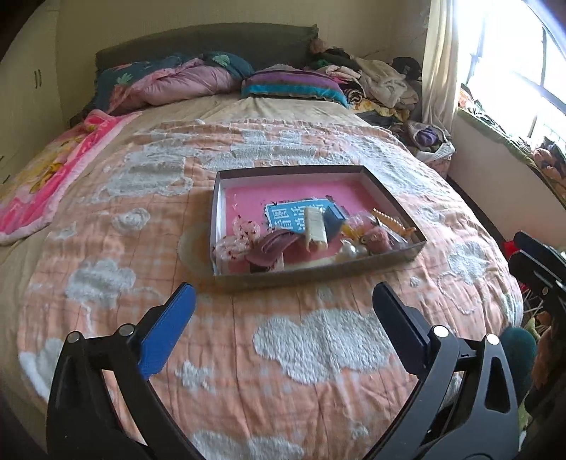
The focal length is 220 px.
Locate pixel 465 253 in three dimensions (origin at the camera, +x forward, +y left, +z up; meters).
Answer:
(0.320, -0.369, -0.056)

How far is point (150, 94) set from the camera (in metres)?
0.89

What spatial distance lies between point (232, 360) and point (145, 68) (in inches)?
55.92

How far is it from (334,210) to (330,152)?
11.76 inches

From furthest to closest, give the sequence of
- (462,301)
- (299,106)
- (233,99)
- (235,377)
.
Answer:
(233,99) → (299,106) → (462,301) → (235,377)

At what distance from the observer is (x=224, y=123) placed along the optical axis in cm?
64.4

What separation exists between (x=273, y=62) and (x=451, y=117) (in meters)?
1.60

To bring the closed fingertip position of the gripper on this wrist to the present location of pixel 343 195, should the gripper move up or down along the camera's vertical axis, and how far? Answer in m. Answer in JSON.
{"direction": "up", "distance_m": 0.092}

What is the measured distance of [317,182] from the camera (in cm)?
42.8

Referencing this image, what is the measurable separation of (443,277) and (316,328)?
23.4cm

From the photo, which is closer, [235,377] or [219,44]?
[235,377]

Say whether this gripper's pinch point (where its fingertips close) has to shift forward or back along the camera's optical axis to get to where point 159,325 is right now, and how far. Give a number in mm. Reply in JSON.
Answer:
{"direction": "back", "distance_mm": 59}

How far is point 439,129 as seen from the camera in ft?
4.12

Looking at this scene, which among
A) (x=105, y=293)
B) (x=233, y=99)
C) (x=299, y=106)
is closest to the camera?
(x=105, y=293)

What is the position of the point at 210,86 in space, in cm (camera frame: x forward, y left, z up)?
(103.0, 41.8, 80.7)

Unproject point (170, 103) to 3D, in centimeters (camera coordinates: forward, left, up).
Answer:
(101.0, 65.4, 71.5)

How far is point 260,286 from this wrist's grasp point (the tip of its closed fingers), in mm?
119

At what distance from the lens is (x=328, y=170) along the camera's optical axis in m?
0.42

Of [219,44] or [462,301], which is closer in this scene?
[462,301]

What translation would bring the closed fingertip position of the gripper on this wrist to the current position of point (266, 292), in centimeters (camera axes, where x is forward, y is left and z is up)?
(12.1, 1.8, -4.5)

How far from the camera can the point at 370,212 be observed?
1.217ft

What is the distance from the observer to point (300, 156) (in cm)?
51.9

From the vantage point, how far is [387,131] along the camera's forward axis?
0.75 metres

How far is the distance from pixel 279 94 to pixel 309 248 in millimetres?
1074

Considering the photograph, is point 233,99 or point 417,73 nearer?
point 233,99

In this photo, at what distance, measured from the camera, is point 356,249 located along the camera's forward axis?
0.873 feet

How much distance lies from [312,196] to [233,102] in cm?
80.7
